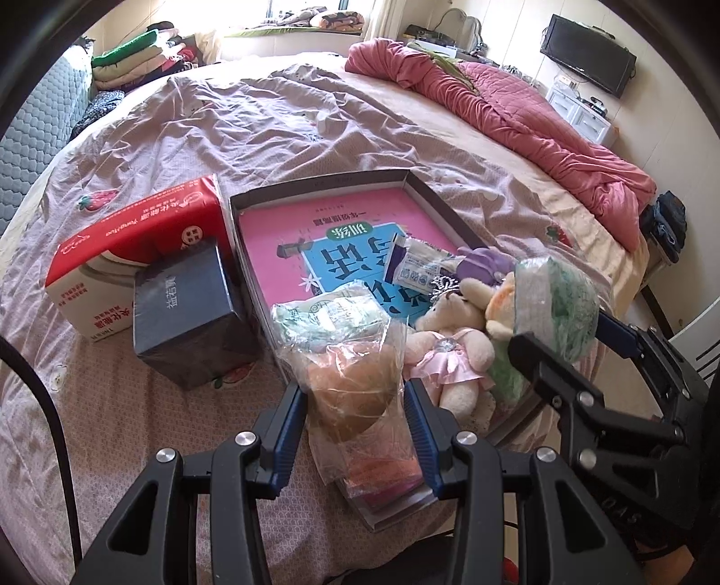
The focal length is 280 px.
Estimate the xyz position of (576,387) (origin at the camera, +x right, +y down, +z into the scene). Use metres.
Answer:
(0.088, 0.029, 0.082)

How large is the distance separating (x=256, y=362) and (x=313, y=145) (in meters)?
0.311

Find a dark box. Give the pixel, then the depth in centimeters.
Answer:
[189, 311], 14.4 centimeters

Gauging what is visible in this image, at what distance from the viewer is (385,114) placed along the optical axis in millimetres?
487

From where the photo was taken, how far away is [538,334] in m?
0.105

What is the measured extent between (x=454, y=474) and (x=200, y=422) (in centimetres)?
18.0

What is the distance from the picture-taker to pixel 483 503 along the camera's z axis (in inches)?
1.95

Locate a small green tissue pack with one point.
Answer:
(330,317)

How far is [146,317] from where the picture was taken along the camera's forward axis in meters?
0.139

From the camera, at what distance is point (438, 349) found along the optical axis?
0.564 ft

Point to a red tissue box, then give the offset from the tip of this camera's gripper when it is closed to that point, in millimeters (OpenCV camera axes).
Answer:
[135,242], offset (-159, -87, 16)

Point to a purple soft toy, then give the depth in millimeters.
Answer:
(483, 265), 191 millimeters

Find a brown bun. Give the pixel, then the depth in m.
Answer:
(355,387), 0.105 m

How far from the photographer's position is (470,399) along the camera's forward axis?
14.9 centimetres

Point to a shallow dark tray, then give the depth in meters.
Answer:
(324, 182), 0.282 meters

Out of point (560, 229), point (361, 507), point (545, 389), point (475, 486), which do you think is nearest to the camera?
point (475, 486)

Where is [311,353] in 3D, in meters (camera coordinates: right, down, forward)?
(-0.019, 0.017, 0.116)

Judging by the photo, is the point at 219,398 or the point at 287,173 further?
the point at 287,173

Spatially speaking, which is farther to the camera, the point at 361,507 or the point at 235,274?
the point at 235,274

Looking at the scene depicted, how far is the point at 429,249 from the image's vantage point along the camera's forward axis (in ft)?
0.773

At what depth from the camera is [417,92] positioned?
73.6cm

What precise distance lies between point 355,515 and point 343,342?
0.125 meters

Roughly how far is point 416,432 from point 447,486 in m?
0.030
